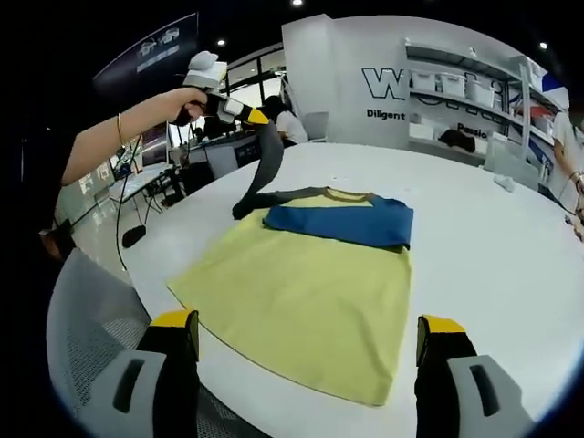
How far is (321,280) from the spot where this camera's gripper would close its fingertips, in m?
0.155

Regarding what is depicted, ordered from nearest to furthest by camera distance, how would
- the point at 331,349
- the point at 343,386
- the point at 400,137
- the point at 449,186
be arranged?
the point at 343,386 → the point at 331,349 → the point at 449,186 → the point at 400,137

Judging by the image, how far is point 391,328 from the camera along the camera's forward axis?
0.646ft

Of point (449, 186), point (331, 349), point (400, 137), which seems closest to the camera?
point (331, 349)

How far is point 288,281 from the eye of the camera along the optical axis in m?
0.282

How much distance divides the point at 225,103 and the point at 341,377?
17.78 inches

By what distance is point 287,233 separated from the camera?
1.271ft

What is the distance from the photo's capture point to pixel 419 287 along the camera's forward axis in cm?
24.4

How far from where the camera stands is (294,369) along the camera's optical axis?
0.554 feet

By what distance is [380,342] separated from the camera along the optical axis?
7.24 inches

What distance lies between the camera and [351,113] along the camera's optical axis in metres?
2.005

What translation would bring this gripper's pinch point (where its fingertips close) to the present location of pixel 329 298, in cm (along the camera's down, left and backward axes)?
(4.4, -2.8, -12.3)

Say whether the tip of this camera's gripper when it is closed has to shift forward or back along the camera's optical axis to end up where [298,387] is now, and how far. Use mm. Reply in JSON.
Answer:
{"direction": "forward", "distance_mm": 22}

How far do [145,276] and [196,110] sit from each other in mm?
343

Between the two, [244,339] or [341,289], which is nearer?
[244,339]

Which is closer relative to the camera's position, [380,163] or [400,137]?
[380,163]

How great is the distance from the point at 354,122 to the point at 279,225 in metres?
2.188

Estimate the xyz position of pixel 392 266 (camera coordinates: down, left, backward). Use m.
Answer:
(0.065, -0.150, -0.286)

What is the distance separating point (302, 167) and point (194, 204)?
1.587 ft

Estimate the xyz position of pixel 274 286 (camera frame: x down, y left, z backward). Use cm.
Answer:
(8.9, 4.0, -27.4)

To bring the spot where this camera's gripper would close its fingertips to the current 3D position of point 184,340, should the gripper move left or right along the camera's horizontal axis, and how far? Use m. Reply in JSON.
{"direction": "left", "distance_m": 0.066}

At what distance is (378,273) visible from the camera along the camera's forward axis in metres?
0.279

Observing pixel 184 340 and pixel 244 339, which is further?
pixel 244 339

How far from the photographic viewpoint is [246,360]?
0.177 m

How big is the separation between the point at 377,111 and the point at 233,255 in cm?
229.4

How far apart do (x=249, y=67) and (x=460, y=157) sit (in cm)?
403.9

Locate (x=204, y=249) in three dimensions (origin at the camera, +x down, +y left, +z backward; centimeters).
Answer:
(4.7, 20.0, -36.2)
